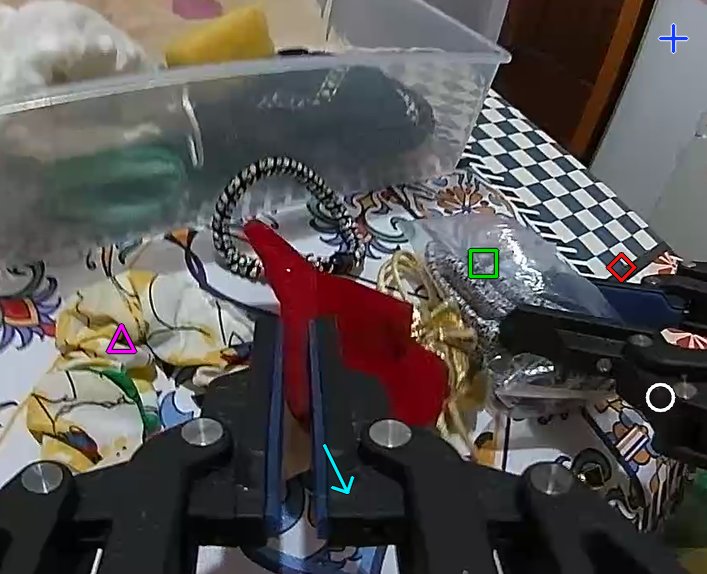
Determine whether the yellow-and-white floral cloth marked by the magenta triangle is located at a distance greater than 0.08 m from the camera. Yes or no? yes
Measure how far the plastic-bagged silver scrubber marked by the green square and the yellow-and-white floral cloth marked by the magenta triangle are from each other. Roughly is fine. 0.13 m
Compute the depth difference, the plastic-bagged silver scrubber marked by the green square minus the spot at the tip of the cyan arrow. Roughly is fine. 0.11 m
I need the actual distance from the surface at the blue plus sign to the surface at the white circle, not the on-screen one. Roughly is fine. 1.37 m
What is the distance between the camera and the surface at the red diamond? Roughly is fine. 0.25 m
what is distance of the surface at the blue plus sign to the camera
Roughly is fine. 1.05 m
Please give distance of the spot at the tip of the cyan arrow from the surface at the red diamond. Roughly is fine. 0.24 m
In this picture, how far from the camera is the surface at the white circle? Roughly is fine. 0.11 m
